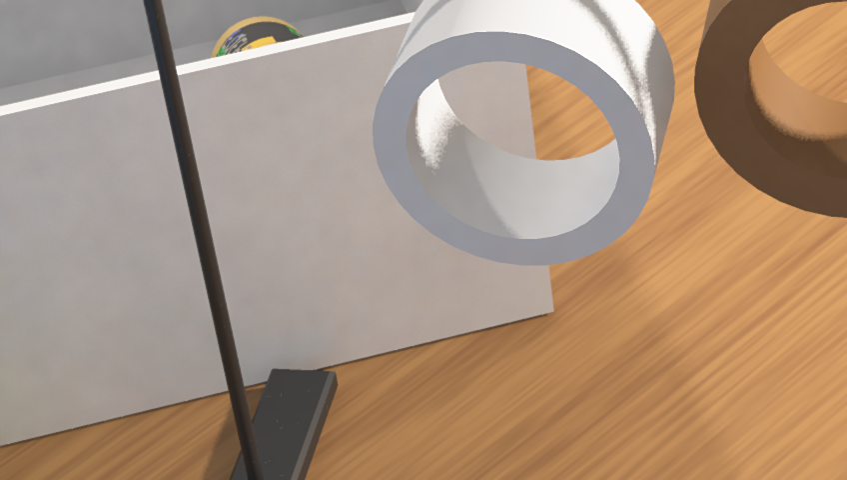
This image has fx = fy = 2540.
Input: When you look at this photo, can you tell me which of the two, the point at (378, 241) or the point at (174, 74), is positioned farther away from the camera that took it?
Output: the point at (378, 241)
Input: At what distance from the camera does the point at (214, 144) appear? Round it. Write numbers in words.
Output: one hundred seven centimetres
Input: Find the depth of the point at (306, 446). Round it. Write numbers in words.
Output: one hundred ten centimetres
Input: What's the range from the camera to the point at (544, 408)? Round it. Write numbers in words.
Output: one hundred twelve centimetres
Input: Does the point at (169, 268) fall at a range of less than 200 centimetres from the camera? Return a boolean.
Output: true
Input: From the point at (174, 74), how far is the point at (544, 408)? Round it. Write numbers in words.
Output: twenty-six centimetres
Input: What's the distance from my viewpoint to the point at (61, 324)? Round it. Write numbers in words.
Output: one hundred eleven centimetres
